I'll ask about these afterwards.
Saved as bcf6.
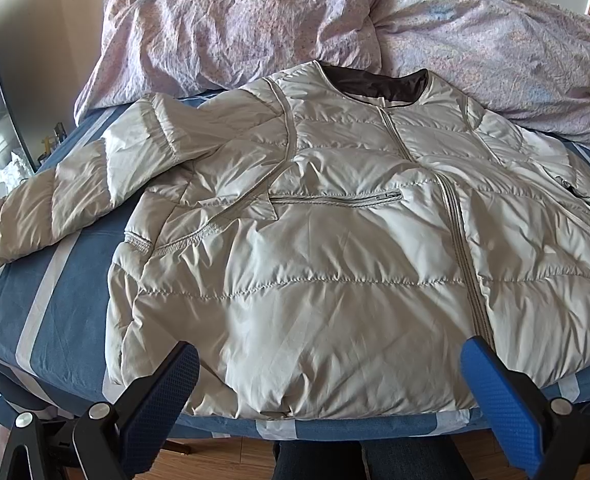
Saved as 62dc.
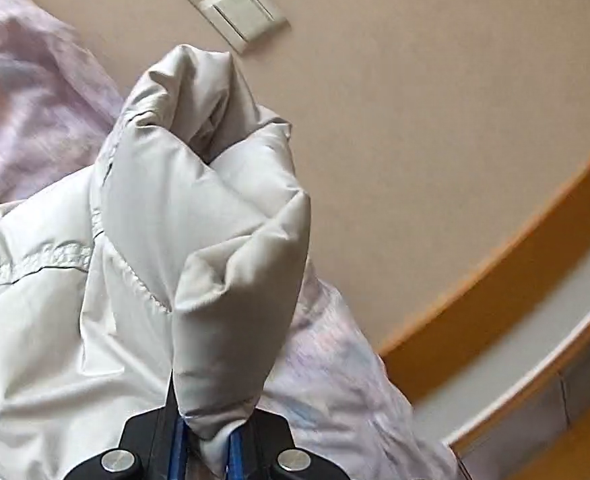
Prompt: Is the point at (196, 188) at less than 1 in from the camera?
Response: No.

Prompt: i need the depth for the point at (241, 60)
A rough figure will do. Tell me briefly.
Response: Looks like 21 in.

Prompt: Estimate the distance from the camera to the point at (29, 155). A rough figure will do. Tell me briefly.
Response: Maybe 14 in.

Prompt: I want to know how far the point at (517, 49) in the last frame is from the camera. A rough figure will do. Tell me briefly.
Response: That's 23 in.

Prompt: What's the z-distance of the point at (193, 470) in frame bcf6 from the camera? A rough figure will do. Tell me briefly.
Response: That's 27 in.

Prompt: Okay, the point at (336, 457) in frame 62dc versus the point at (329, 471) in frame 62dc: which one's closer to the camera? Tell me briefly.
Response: Closer: the point at (329, 471) in frame 62dc

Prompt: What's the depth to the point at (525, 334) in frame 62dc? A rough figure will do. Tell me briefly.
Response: Roughly 30 in from the viewpoint.

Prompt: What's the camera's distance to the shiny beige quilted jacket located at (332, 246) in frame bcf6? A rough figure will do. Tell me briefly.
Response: About 9 in from the camera.

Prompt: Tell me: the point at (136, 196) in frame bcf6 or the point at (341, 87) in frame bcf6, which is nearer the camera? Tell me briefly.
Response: The point at (136, 196) in frame bcf6 is in front.

